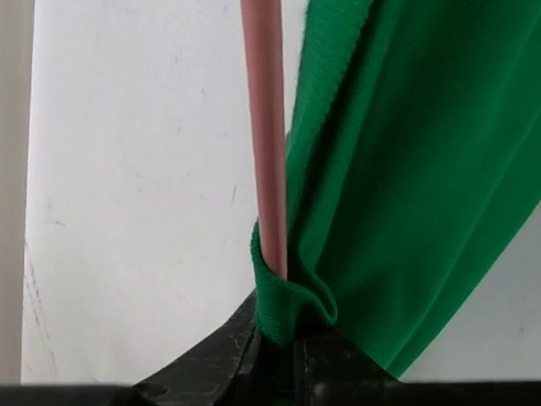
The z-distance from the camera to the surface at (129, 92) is 381mm.
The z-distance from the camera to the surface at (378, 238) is 175mm.
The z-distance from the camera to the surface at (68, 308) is 478mm.
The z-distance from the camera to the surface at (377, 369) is 82mm.
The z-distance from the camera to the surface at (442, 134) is 171mm.
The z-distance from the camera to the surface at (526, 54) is 166mm.
